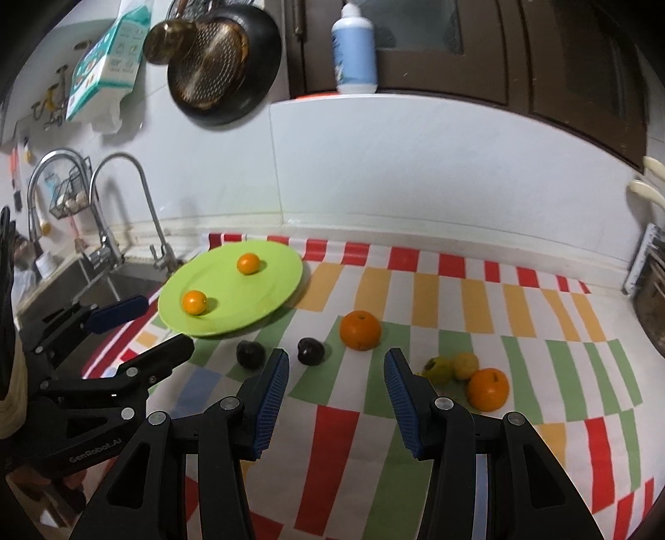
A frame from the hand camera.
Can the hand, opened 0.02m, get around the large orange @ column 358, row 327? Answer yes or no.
No.
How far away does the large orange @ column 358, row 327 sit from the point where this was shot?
0.242m.
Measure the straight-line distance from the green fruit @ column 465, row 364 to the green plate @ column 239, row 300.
0.276m.
